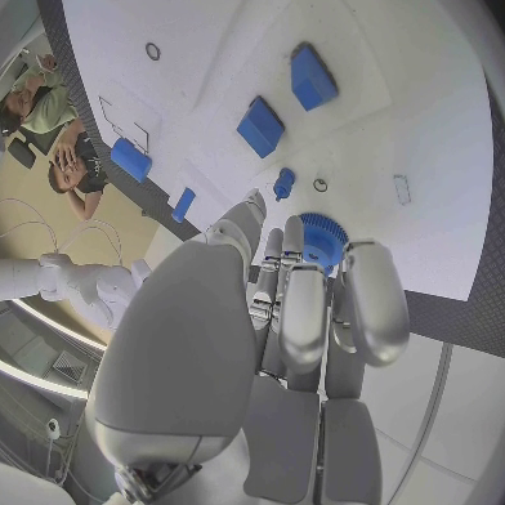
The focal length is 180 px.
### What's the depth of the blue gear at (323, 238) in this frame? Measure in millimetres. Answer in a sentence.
The scene depth at the blue gear at (323, 238) is 141 mm.

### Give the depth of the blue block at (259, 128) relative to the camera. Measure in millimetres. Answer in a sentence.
The camera is separated from the blue block at (259, 128) by 79 mm.

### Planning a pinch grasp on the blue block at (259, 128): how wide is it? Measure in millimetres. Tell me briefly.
The width of the blue block at (259, 128) is 21 mm.

